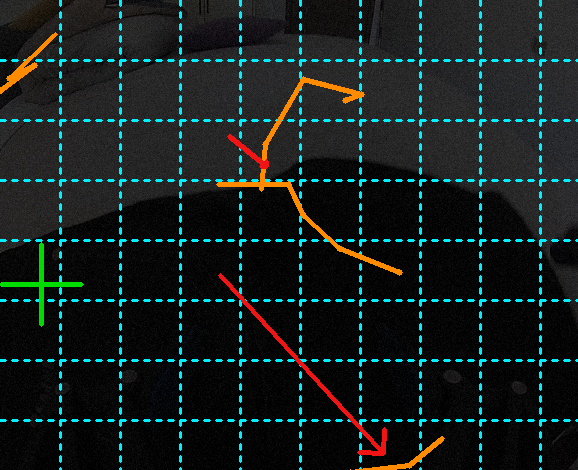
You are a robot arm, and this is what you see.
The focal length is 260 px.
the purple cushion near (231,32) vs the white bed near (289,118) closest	The white bed
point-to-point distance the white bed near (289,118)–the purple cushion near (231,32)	70.4 centimeters
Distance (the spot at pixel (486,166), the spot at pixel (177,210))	29.9 centimeters
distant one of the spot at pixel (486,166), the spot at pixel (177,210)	The spot at pixel (486,166)
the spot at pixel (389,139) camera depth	24.0 centimeters
